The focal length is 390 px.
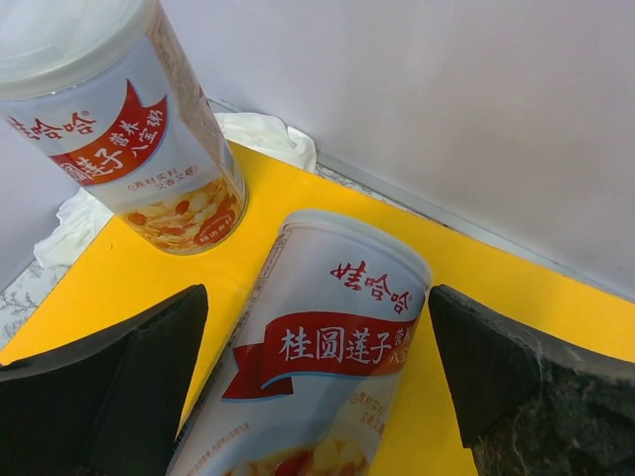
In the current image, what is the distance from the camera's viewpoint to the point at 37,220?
66.3cm

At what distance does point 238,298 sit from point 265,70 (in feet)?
1.566

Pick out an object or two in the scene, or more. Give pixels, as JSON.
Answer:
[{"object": "can", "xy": [327, 367]}]

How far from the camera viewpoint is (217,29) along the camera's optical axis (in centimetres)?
55.7

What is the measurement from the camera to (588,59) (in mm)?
308

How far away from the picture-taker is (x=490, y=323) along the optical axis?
9.8cm

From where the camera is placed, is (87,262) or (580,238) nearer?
(87,262)

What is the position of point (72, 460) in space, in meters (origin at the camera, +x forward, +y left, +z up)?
(0.071, 0.046, -0.040)

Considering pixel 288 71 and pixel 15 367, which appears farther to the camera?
pixel 288 71

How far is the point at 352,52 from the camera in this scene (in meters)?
0.447

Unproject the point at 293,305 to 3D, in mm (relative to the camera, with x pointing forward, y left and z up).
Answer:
(120, 9, -20)

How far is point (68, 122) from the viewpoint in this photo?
117mm

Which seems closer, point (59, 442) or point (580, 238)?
point (59, 442)

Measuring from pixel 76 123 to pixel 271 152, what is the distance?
20.17 inches

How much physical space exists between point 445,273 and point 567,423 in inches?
4.97

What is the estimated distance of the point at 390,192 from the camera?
24.29 inches

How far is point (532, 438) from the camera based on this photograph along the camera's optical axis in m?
0.077

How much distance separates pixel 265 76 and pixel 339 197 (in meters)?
0.448
